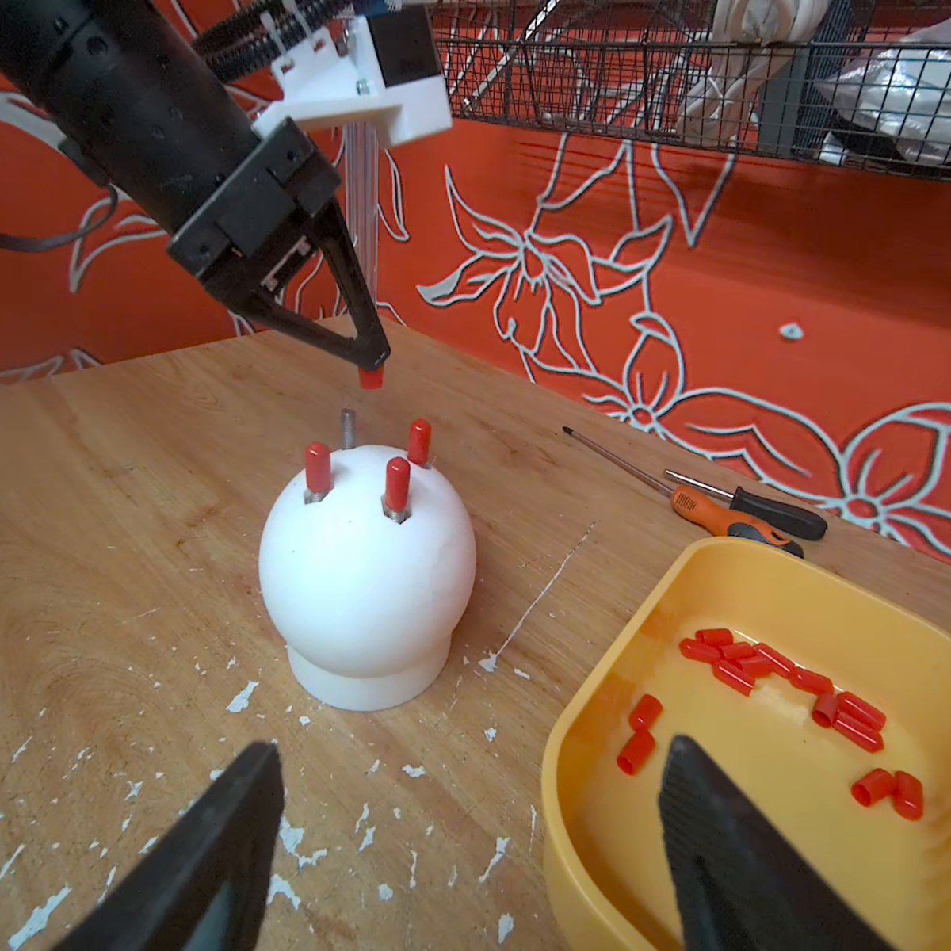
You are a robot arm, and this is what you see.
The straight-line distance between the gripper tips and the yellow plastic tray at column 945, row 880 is 0.27 metres.
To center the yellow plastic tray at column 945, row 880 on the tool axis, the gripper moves 0.20 metres right and 0.17 metres down.
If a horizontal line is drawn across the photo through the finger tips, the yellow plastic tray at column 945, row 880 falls below it.
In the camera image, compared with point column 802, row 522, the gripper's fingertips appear lower.
